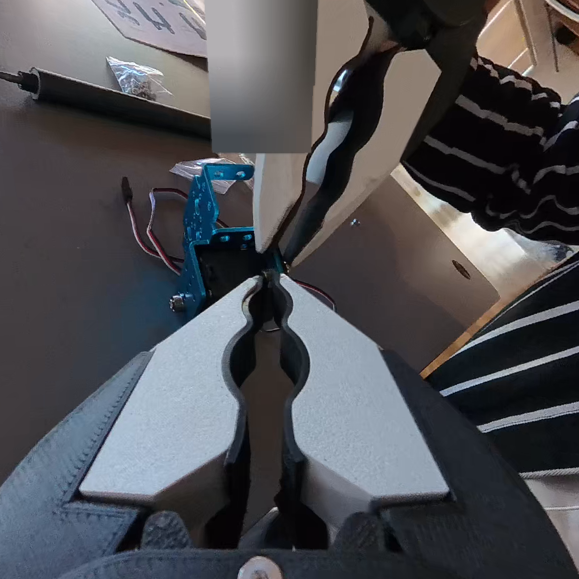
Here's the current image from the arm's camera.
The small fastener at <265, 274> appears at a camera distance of 0.131 metres.
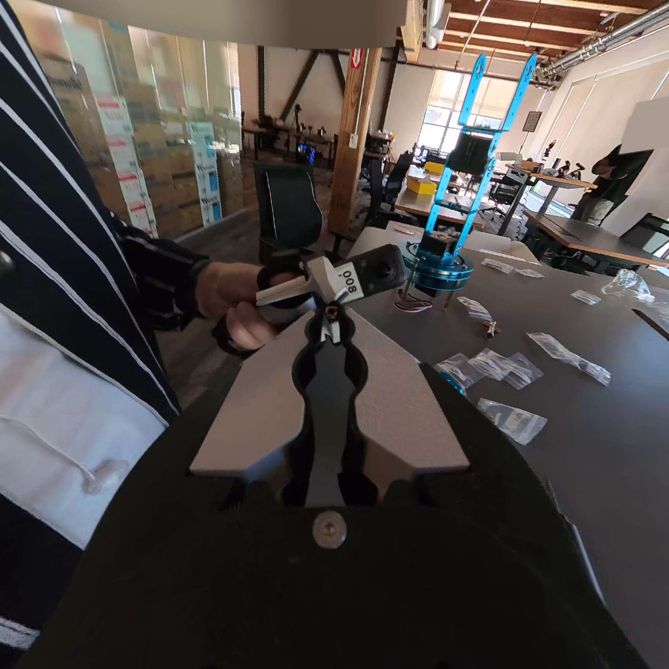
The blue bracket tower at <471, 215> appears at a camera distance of 0.380 metres.
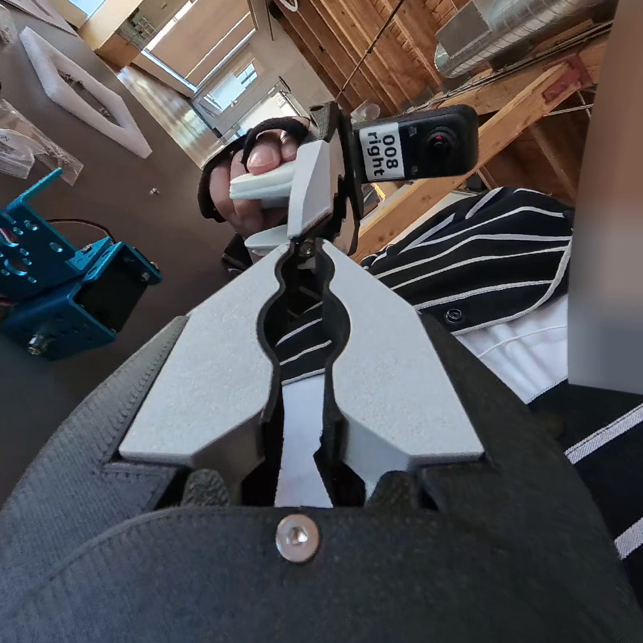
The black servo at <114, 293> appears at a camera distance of 0.148 metres.
